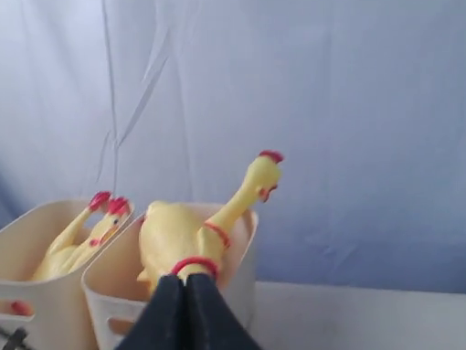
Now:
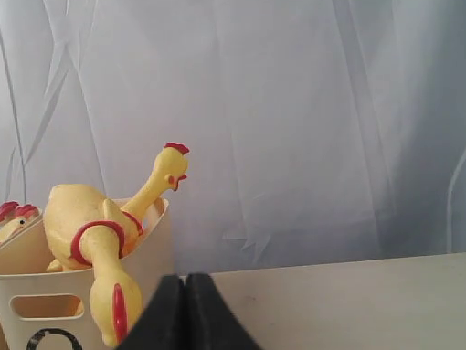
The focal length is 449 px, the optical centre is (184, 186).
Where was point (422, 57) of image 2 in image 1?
out of view
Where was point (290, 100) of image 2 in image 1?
[401, 109]
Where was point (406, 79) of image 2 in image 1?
out of view
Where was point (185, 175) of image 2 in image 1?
[276, 185]
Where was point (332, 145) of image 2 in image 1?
[443, 163]
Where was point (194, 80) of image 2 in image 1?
[295, 81]
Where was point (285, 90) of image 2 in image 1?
[397, 99]
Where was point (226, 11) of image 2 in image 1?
[341, 8]
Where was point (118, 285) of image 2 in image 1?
out of view
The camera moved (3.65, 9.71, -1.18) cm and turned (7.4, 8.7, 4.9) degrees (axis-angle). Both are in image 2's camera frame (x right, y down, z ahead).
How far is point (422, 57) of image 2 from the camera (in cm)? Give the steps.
Same point in image 1: out of view, so can't triangulate
Depth ≈ 69.9 cm
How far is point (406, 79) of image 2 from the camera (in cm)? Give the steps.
Same point in image 1: out of view, so can't triangulate
Depth ≈ 71.1 cm
